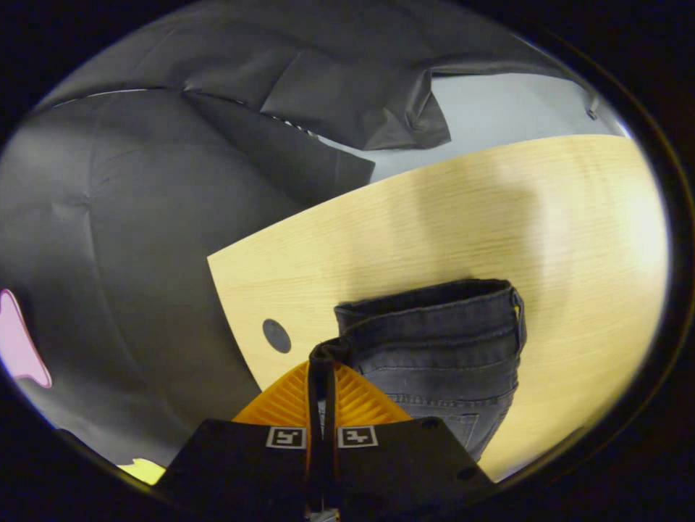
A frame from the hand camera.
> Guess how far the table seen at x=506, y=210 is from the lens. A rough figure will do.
roughly 133 mm
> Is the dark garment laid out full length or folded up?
Folded up
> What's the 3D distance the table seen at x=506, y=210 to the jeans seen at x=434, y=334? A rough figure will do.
roughly 113 mm
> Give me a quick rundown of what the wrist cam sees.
A gripper with orange ribbed fingers and black-and-white markers is at a folded pair of dark jeans on a light wood tabletop. Black sheeting covers most of the area to the left and along the top, with a pale grey surface showing at upper right. Bits of something pink and something yellow show at the left and bottom left edges.
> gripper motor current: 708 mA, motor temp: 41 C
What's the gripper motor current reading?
708 mA
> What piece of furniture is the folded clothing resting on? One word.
Table
